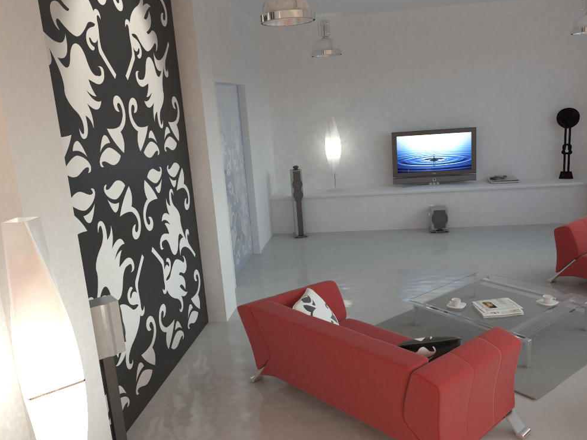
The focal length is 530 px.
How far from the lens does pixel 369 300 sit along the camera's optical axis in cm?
576

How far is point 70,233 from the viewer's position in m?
2.79

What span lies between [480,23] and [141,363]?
7397mm

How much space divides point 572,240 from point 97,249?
472 centimetres

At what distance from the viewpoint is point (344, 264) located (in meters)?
7.13

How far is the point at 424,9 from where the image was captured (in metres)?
8.50

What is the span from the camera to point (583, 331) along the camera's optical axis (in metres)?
4.65

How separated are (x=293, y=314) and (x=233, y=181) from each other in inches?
144

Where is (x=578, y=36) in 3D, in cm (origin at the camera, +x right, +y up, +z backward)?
(447, 289, -825)

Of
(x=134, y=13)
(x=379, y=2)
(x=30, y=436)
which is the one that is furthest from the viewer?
(x=379, y=2)

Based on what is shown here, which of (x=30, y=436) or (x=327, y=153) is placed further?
(x=327, y=153)

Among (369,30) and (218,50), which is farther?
(369,30)

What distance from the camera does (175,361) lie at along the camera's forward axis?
15.1 ft

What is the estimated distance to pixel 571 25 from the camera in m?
8.24

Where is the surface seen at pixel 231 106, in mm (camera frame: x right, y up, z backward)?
(-834, 1516, -7089)

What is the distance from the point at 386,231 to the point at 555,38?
4.04 meters

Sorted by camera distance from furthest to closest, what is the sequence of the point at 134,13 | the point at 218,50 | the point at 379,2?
the point at 379,2 → the point at 218,50 → the point at 134,13

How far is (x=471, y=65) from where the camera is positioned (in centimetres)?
859

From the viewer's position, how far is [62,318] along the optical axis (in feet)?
7.29

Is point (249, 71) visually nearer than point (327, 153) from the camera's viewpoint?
Yes

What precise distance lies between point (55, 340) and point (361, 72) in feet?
24.9

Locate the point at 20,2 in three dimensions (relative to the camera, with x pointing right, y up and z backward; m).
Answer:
(-1.27, 1.01, -2.47)

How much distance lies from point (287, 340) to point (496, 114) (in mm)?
6608
